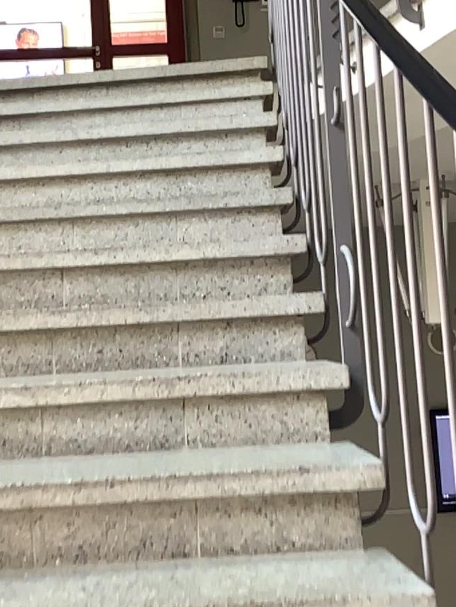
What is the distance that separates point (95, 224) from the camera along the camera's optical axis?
3.22m

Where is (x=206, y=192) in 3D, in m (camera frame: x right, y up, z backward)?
(-0.07, 0.34, -3.44)

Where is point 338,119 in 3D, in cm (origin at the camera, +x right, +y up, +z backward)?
(25, 42, -255)

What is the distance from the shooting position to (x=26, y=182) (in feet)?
11.6

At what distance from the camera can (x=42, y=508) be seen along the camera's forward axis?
6.76 ft

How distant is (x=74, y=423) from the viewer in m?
2.40

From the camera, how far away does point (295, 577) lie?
1.88 m

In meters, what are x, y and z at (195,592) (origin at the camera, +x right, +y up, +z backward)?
(-0.05, -0.47, -1.85)

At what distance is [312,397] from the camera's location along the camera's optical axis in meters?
2.43

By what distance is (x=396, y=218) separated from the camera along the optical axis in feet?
6.47

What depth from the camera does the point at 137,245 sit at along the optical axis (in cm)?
309

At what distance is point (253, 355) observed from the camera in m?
2.58
